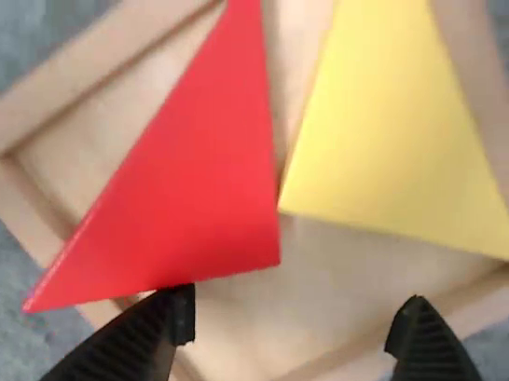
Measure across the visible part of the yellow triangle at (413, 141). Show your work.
True size: about 5.2 cm
Edges: (394, 233), (437, 30)
Size in pixels = sqrt((437 - 394)^2 + (233 - 30)^2) = 208 px
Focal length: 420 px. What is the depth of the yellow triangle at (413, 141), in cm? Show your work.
Depth = focal length * true size / size in pixels = 420 * 5.2 / 208 = 10.5 cm
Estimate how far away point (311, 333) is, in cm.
13.6
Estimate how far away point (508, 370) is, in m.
0.143
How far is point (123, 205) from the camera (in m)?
0.113
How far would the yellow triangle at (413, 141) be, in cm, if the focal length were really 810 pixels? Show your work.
Depth = focal length * true size / size in pixels = 810 * 5.2 / 208 = 20.2 cm
